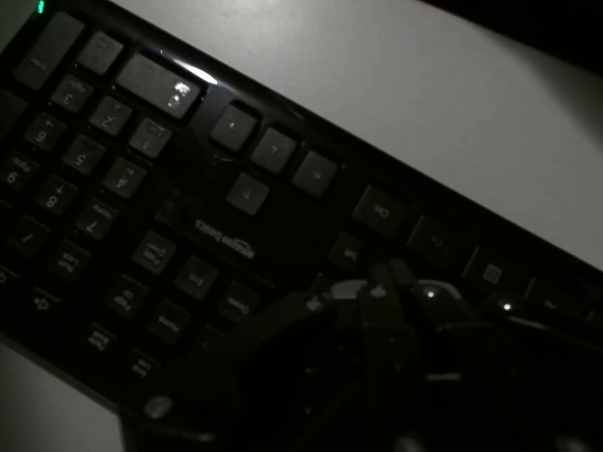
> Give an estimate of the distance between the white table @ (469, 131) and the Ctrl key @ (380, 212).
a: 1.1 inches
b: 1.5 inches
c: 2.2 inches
c
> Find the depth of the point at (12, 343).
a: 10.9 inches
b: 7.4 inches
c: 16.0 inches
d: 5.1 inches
b
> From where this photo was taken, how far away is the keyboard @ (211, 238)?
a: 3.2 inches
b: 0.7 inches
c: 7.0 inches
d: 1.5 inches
c
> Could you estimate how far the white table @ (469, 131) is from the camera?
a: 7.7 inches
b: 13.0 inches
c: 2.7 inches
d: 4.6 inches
a
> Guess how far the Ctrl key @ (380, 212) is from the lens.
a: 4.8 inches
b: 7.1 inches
b
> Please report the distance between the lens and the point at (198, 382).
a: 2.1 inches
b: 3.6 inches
b
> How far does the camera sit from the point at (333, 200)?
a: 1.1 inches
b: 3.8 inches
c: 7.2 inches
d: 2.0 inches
c
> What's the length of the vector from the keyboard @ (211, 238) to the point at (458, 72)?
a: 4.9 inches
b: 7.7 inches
a
